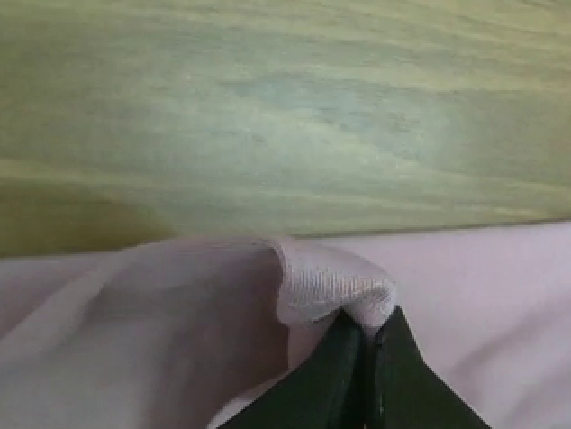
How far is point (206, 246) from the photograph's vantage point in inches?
7.81

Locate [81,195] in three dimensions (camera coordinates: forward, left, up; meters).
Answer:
(0.192, 0.051, 0.005)

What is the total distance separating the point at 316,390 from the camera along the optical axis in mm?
95

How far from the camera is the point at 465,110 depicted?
0.24 metres

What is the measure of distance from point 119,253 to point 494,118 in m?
0.14

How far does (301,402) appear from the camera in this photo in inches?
3.58

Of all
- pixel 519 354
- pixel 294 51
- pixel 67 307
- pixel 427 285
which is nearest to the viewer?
pixel 67 307

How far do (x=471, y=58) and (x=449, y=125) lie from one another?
0.02 metres

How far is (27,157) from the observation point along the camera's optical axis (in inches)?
7.28

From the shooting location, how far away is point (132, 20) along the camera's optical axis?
19.0cm

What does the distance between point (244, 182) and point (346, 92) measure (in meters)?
0.04

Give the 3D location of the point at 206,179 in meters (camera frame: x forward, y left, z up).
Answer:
(0.204, 0.021, 0.010)

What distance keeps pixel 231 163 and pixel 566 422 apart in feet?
0.57

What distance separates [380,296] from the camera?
0.452 ft

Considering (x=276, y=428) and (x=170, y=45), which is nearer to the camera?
(x=276, y=428)

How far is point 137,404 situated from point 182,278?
0.04 m

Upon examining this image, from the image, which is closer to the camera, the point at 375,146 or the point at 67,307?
the point at 67,307

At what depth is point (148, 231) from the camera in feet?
0.66

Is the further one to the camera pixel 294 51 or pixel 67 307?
pixel 294 51

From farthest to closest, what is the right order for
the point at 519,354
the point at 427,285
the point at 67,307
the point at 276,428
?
the point at 519,354 > the point at 427,285 > the point at 67,307 > the point at 276,428

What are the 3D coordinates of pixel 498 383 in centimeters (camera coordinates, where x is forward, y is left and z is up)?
(25.5, -7.9, -6.3)

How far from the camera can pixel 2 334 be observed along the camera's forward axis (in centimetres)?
18.8

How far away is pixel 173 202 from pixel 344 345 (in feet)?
0.32
